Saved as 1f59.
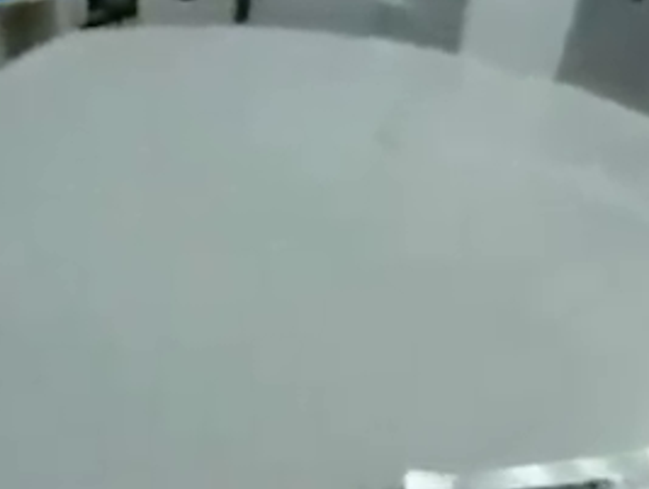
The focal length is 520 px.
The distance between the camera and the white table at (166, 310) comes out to twenty centimetres.
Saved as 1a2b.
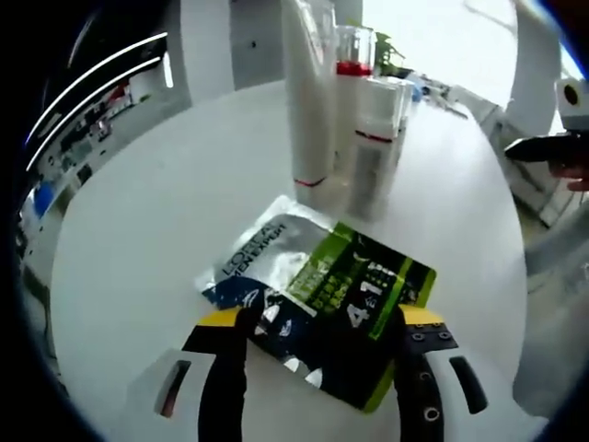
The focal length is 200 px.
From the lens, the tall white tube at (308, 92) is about ten centimetres away.
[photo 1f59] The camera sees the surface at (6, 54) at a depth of two hundred eleven centimetres.
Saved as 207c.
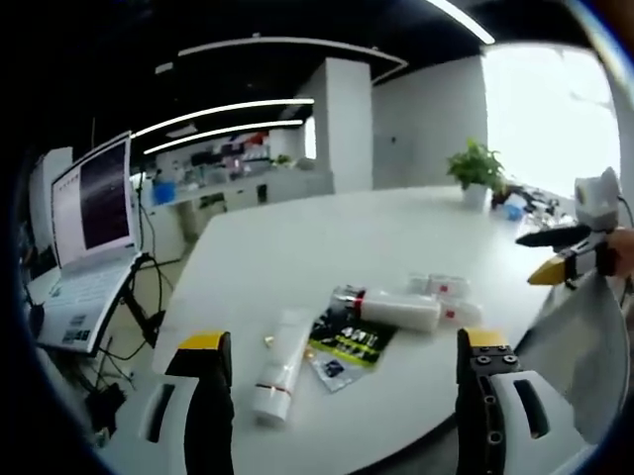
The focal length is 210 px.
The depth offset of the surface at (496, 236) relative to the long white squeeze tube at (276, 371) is thirty-nine centimetres.
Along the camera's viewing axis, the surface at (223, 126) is four hundred thirteen centimetres out.
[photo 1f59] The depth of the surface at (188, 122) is thirty-nine centimetres.
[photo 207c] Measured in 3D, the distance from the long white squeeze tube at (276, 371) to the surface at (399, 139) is three hundred forty-eight centimetres.
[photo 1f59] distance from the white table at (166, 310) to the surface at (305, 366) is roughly six centimetres
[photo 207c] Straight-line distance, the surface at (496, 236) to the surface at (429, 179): two hundred forty-six centimetres.
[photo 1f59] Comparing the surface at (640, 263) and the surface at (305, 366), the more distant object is the surface at (640, 263).
